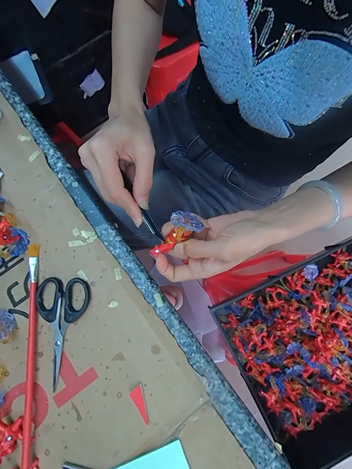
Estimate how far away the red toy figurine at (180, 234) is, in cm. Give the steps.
Edge pixels: (149, 253), (202, 218)
Physical span ~ 6.4 cm
Apparent span = sqrt((202 - 149)**2 + (253 - 218)**2) = 64 px
Focal length ~ 220 px
Distance = focal length * physical span / apparent span = 220 * 6.4 / 64 = 22.0 cm
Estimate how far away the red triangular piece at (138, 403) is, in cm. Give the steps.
Edge pixels: (139, 383), (147, 425)
Physical span ~ 4.9 cm
Apparent span = sqrt((147 - 139)**2 + (425 - 383)**2) = 43 px
Distance = focal length * physical span / apparent span = 220 * 4.9 / 43 = 25.1 cm
